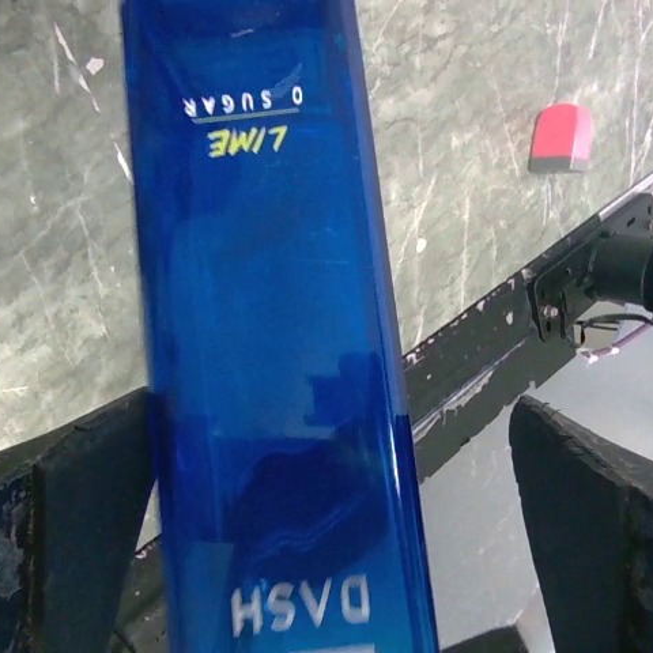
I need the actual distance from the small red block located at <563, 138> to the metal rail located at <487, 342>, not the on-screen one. 17.6 cm
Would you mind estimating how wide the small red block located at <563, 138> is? 4.6 cm
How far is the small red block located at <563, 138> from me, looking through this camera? 46.4 cm
